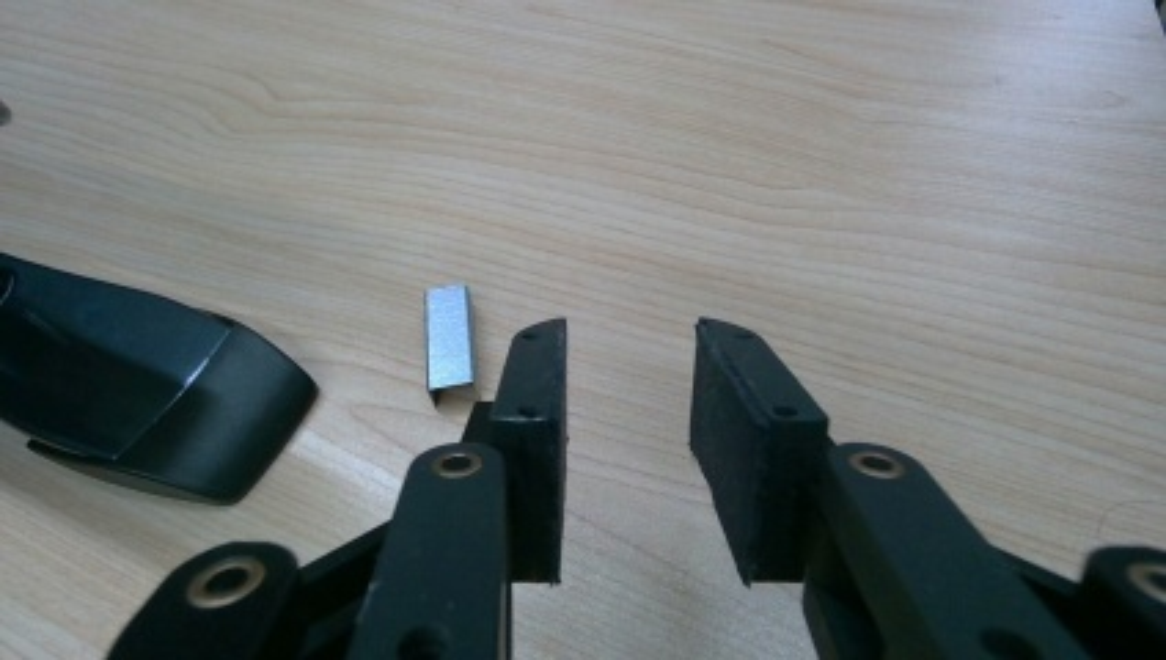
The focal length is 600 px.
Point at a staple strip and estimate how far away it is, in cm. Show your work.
Pixel: (449, 336)
Opposite edges: (428, 339), (471, 336)
Apparent span = √((471 − 428)² + (339 − 336)²) = 43 px
True span ≈ 1.2 cm
Distance = focal length × true span / apparent span = 600 × 1.2 / 43 = 16.7 cm
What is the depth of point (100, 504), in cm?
15.1
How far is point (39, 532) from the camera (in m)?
0.148
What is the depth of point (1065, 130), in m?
0.222
